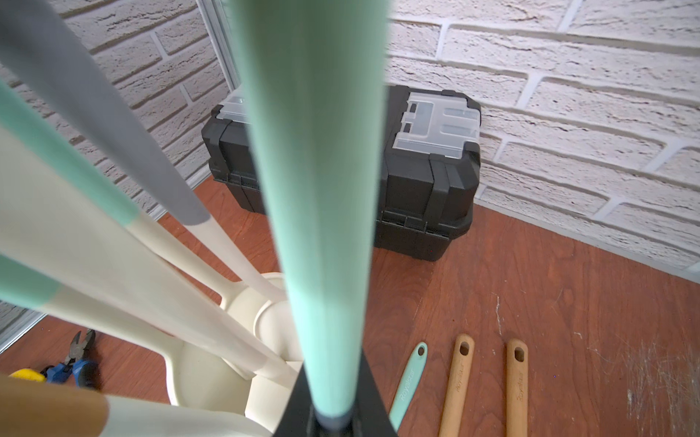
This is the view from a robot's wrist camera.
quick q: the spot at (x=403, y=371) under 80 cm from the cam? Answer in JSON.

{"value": true}

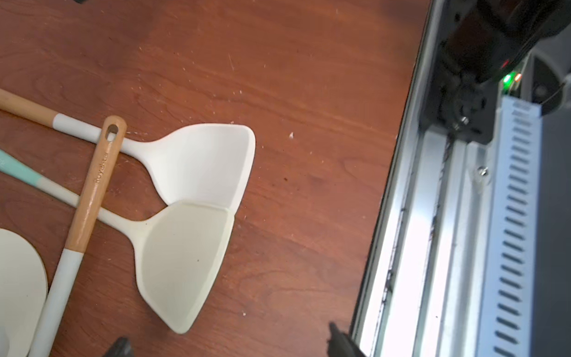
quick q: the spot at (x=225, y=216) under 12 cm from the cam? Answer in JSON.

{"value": false}

